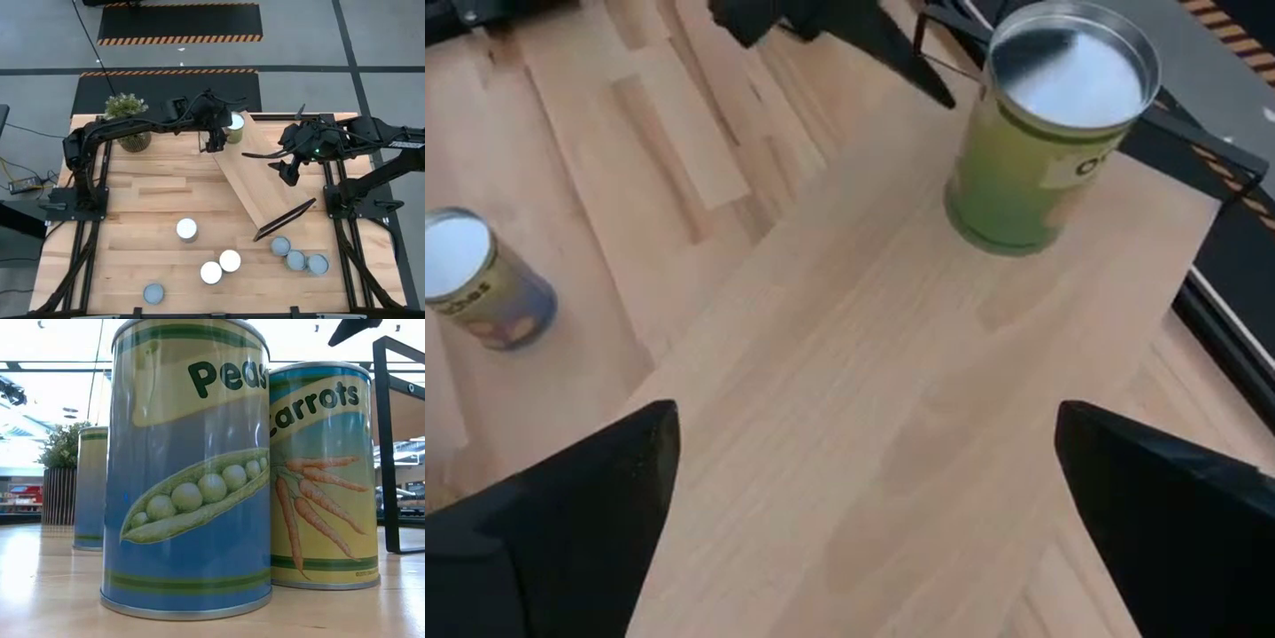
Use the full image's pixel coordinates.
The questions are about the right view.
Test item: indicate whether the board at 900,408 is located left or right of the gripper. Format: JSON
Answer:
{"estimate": "right"}
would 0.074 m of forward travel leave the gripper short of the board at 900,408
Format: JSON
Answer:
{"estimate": true}
